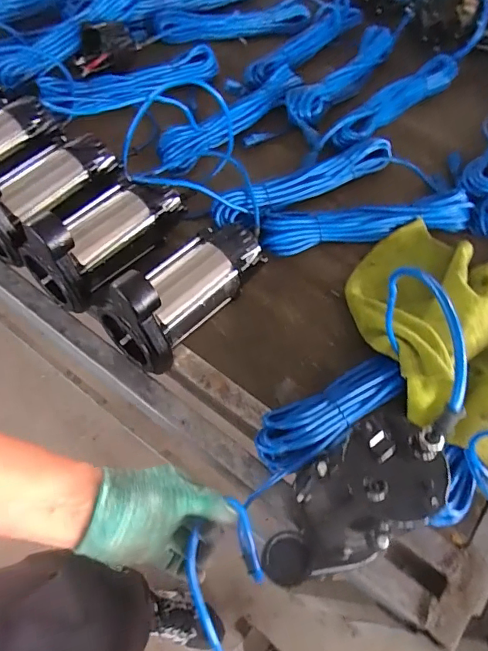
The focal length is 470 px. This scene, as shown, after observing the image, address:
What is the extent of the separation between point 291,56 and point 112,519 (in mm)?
1012

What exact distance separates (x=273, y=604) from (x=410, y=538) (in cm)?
80.4

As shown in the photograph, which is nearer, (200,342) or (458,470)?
(458,470)

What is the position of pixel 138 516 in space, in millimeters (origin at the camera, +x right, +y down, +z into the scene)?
(-90, 161, 396)

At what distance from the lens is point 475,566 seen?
54.6 centimetres

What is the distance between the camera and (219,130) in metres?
0.877

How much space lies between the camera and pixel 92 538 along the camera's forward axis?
39.0 cm

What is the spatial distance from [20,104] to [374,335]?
0.707m

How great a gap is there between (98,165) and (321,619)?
118.1 cm

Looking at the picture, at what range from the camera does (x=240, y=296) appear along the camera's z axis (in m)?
0.719

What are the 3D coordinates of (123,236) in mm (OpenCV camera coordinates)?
(-178, -132, 692)

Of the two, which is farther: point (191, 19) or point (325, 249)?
point (191, 19)

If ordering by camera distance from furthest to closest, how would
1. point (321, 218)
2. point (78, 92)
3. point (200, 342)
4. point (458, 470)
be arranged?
1. point (78, 92)
2. point (321, 218)
3. point (200, 342)
4. point (458, 470)

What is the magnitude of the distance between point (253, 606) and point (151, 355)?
3.052 feet

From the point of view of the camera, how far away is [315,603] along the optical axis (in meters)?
1.184

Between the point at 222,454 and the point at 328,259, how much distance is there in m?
0.367

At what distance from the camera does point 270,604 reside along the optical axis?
1.203 m

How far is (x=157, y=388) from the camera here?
2.119 ft

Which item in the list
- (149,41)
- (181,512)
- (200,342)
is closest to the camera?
(181,512)

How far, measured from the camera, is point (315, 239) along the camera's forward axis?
77.1 cm

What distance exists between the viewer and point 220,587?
1.212 m

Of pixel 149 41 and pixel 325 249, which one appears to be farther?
pixel 149 41

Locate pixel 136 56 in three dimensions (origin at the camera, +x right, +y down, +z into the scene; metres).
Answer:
(-0.231, -0.578, 1.003)
